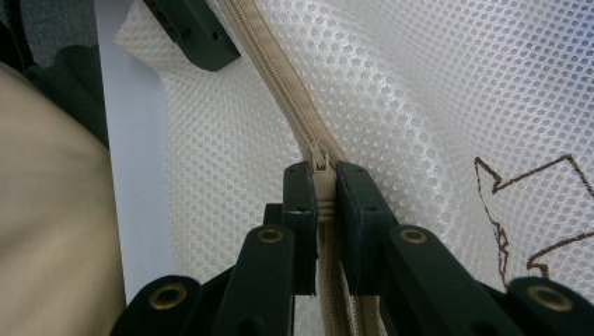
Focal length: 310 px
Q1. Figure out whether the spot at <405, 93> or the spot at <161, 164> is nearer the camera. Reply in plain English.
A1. Pretty sure it's the spot at <405, 93>.

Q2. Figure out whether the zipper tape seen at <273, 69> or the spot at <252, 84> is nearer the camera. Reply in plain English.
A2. Pretty sure it's the zipper tape seen at <273, 69>.

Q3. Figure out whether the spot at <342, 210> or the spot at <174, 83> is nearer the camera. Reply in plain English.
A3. Pretty sure it's the spot at <342, 210>.

